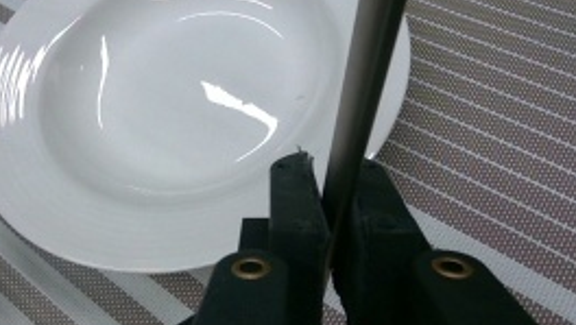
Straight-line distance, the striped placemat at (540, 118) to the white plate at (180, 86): 17.9 centimeters.
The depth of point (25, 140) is 22.0 centimeters.
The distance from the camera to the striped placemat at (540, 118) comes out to 22.5 centimeters.
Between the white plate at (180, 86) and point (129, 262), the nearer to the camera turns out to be point (129, 262).
